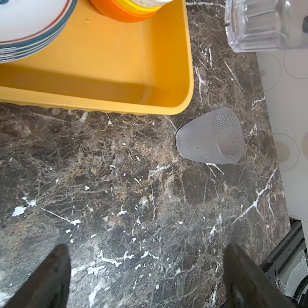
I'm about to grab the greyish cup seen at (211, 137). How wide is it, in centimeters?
6.6
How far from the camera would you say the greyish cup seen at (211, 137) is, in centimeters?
29.5
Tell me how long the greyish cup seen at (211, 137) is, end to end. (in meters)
0.099
